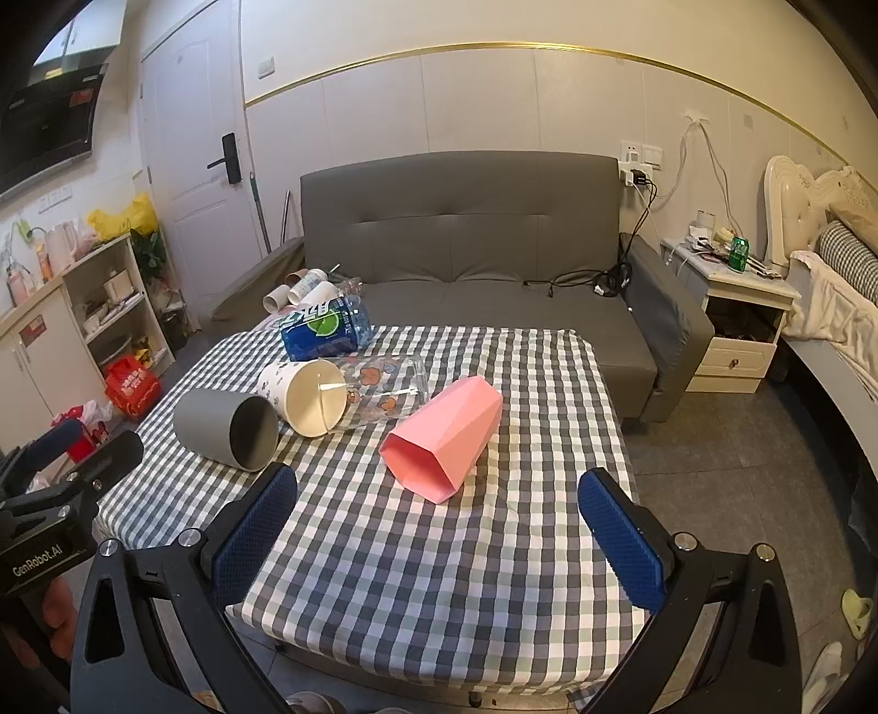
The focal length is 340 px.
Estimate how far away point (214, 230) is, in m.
1.37
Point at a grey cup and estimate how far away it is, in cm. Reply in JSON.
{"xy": [227, 425], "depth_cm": 24.0}
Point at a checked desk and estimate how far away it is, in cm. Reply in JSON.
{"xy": [439, 549], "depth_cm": 21.4}
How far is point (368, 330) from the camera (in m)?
0.43
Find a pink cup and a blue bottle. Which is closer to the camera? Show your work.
Pink cup: pixel (444, 439), depth ~ 22.7 cm
Blue bottle: pixel (323, 327), depth ~ 39.1 cm
Comparison: 22.7 < 39.1
Answer: pink cup
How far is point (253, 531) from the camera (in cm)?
7.2
